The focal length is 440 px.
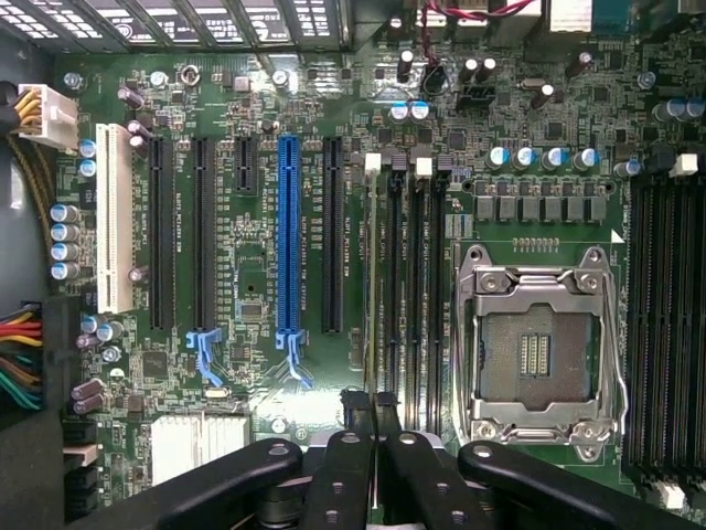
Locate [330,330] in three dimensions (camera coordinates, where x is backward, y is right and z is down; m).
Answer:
(-0.205, -0.010, 0.028)

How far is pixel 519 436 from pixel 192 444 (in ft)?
0.504

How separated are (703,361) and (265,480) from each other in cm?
21.5

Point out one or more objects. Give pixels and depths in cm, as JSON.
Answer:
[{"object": "ram", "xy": [372, 277], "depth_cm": 20.5}]

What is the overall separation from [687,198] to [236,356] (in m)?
0.225

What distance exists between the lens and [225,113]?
0.207 meters

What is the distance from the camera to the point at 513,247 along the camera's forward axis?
0.205 m

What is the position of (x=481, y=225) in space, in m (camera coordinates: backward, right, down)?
(-0.205, 0.061, -0.021)

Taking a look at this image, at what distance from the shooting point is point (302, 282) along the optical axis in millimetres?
208

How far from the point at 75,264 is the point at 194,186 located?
0.070 m

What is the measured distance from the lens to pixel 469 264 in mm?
204

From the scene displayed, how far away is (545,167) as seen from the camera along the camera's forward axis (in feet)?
0.665

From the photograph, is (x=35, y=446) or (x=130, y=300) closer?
(x=35, y=446)

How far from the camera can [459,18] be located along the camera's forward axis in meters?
0.187

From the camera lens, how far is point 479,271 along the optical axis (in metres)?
0.202

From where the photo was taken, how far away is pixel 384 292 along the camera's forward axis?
0.677ft

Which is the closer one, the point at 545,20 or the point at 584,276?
the point at 545,20
